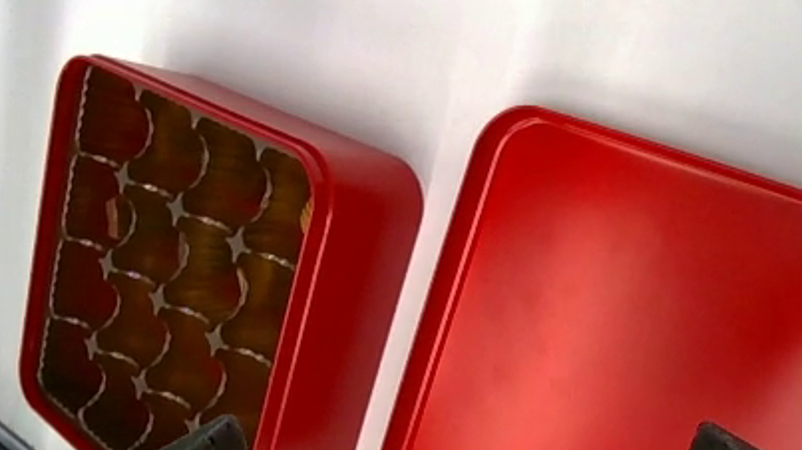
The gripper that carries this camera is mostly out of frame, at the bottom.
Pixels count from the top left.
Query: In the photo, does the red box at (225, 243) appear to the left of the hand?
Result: yes
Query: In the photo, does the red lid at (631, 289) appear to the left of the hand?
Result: no
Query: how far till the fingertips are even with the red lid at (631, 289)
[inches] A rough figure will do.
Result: 4 in
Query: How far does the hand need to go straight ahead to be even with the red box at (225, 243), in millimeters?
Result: 158 mm
